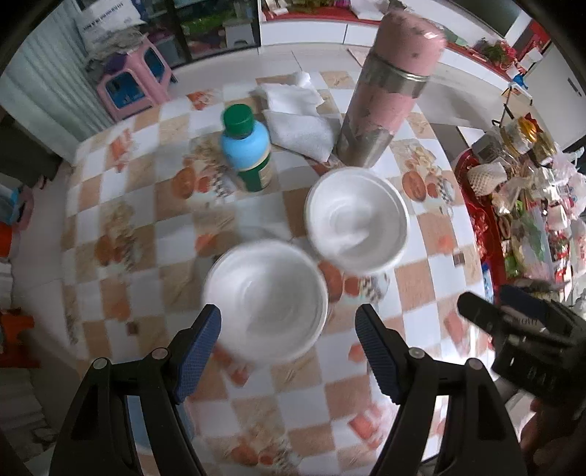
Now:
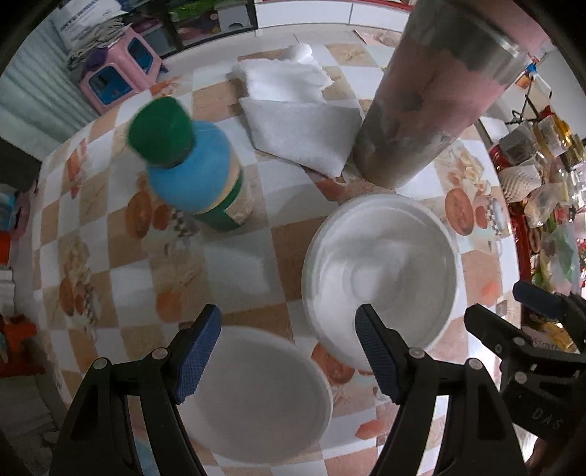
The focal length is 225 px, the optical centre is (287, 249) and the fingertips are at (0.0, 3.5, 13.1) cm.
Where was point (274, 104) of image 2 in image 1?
[286, 115]
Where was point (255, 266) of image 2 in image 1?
[272, 215]
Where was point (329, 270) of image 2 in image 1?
[321, 216]
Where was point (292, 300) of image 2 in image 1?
[296, 237]
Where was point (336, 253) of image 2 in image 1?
[323, 205]
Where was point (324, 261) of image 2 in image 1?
[316, 210]
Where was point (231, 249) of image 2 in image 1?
[256, 204]
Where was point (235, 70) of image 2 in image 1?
[258, 90]
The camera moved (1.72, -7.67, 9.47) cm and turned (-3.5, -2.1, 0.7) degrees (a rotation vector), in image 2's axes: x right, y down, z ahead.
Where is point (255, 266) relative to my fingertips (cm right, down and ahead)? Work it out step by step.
In image 1: (272, 215)
Lens distortion: small
Without the rotation = (272, 215) rotated by (3.5, 2.1, -0.7) degrees = (280, 201)
Disparity in y = 201 - 266 = -65 px
Pixels from centre = 201 - 249 = -48 px
Depth = (focal length * move down - pixels from centre * move ahead) / disparity = (225 * (-7.67) - (-48) * 9.47) / (-65) = (-1725.75 - (-454.56)) / (-65) = -1271.19 / (-65) = 19.6 cm
Right of the camera = (x - centre x) * depth / focal length = (255 - 287) * 19.6 / 225 = -2.8 cm
Down from the camera = (y - centre y) * depth / focal length = (266 - 249) * 19.6 / 225 = 1.5 cm
Offset = (right, down, depth) - fingertips = (-2.8, 1.5, 19.6) - (0.0, 3.5, 13.1) = (-2.8, -2.0, 6.5) cm
Between the fingers? no
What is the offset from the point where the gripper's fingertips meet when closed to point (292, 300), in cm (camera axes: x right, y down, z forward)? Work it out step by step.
In image 1: (296, 237)
Lens distortion: small
Without the rotation = (296, 237) rotated by (3.5, 2.1, -0.7) degrees = (304, 223)
Disparity in y = 223 - 300 = -77 px
Pixels from centre = 223 - 249 = -26 px
Depth = (focal length * move down - pixels from centre * move ahead) / disparity = (225 * (-7.67) - (-26) * 9.47) / (-77) = (-1725.75 - (-246.22)) / (-77) = -1479.53 / (-77) = 19.2 cm
Right of the camera = (x - centre x) * depth / focal length = (292 - 287) * 19.2 / 225 = 0.4 cm
Down from the camera = (y - centre y) * depth / focal length = (300 - 249) * 19.2 / 225 = 4.4 cm
Offset = (right, down, depth) - fingertips = (0.4, 4.4, 19.2) - (0.0, 3.5, 13.1) = (0.4, 0.9, 6.1) cm
Between the fingers? no
